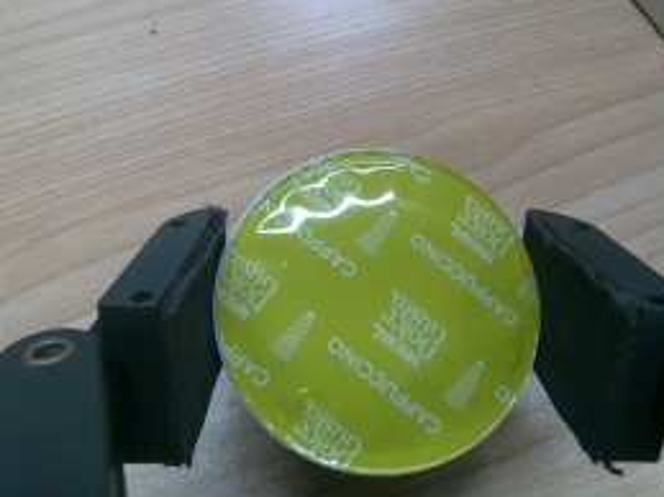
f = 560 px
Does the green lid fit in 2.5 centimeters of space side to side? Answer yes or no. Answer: no
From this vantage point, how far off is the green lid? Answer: 8.1 centimeters
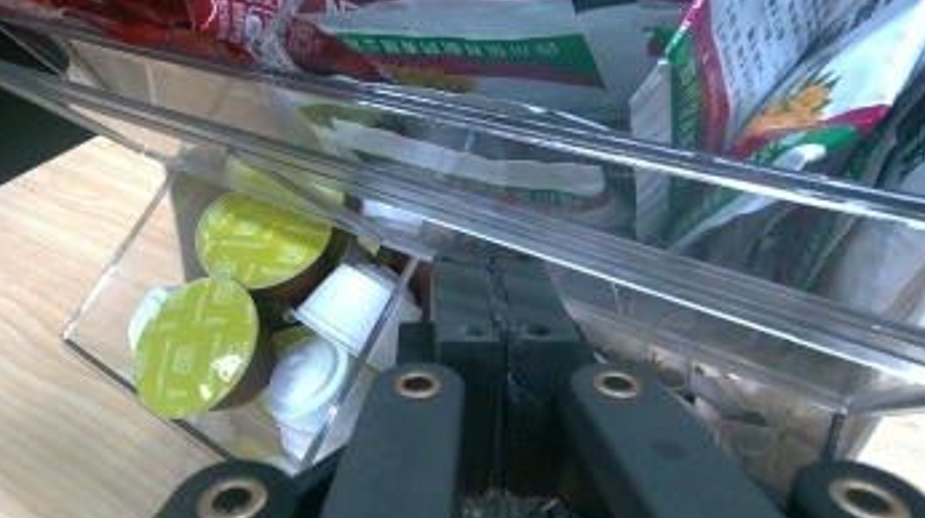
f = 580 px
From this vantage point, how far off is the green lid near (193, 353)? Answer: 20.7 centimeters
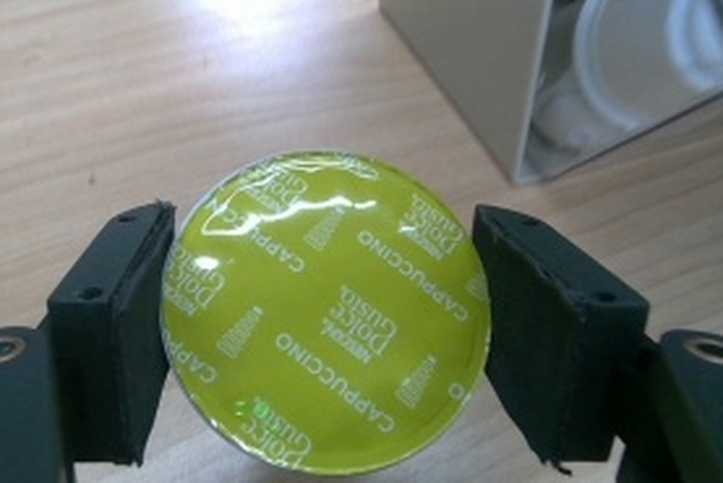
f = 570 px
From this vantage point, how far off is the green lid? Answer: 8.0 centimeters
